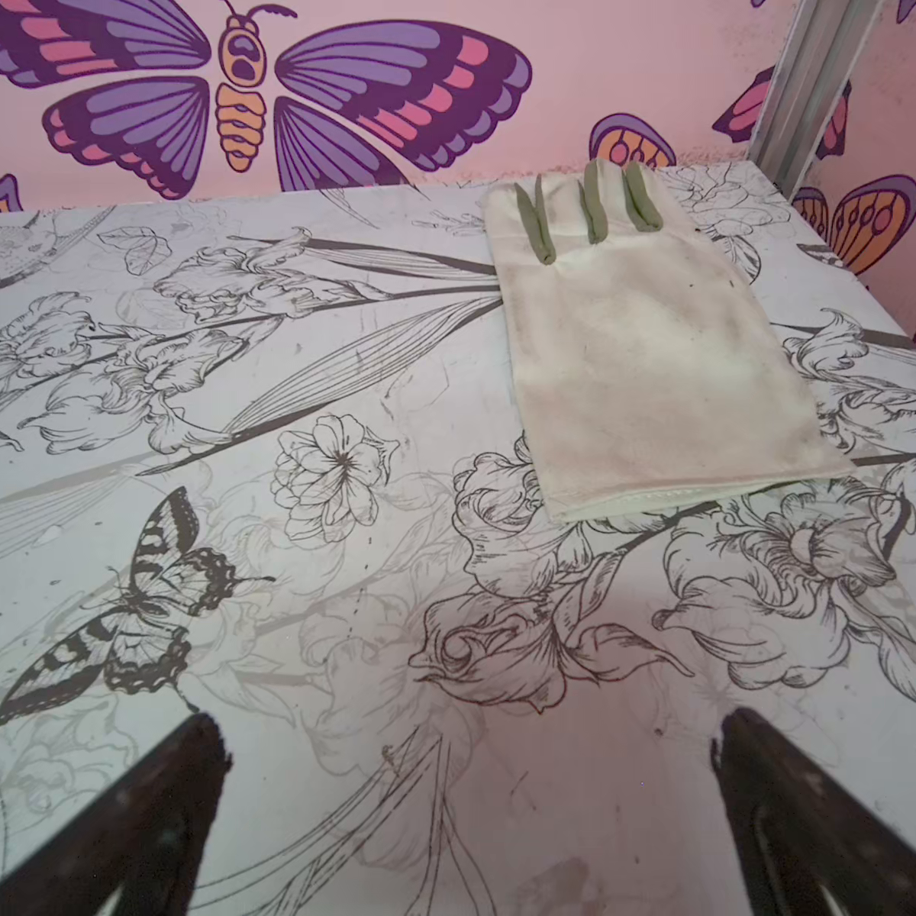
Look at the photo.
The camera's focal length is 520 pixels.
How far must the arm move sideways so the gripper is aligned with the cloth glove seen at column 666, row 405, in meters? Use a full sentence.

The off-center distance of the cloth glove seen at column 666, row 405 from the gripper centerline is 0.089 meters to the right.

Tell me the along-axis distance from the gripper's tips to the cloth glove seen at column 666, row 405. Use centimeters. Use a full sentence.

The remaining forward travel before the fingers are even with the cloth glove seen at column 666, row 405 is 15.9 centimeters.

